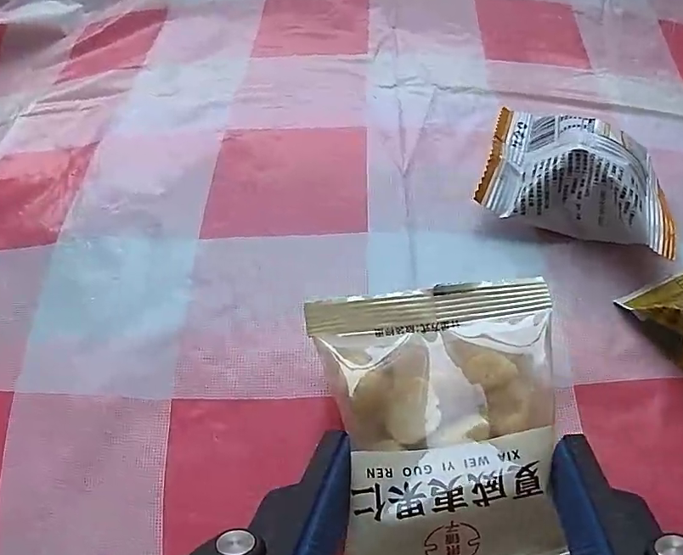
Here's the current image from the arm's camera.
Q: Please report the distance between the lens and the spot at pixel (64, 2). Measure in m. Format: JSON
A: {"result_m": 0.266}
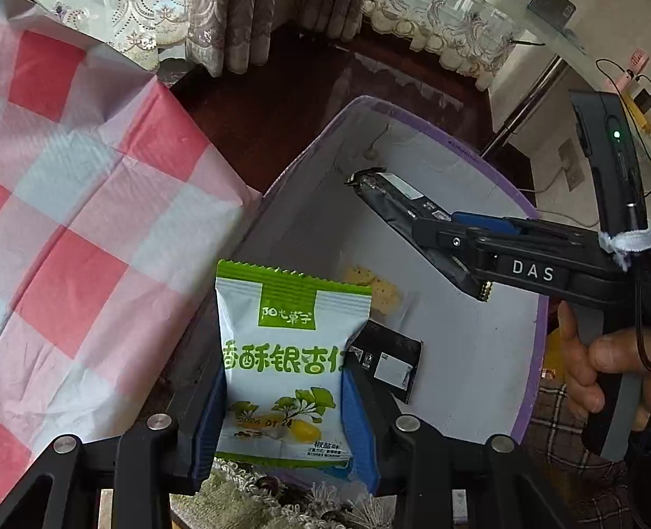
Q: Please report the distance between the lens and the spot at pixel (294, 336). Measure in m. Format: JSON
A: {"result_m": 0.110}
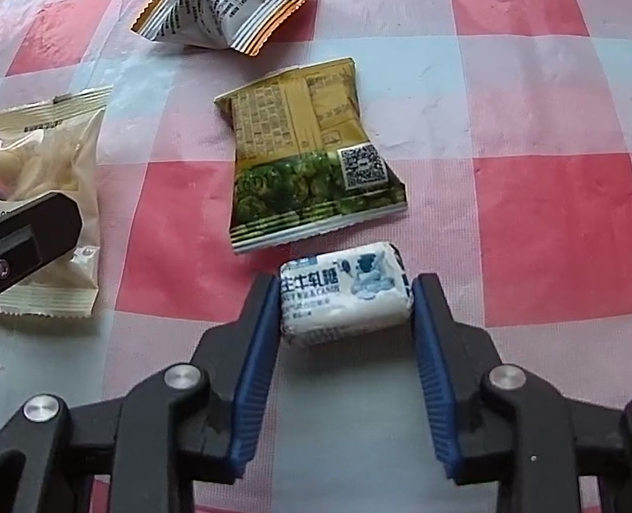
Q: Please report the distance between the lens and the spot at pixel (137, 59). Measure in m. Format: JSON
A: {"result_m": 0.187}
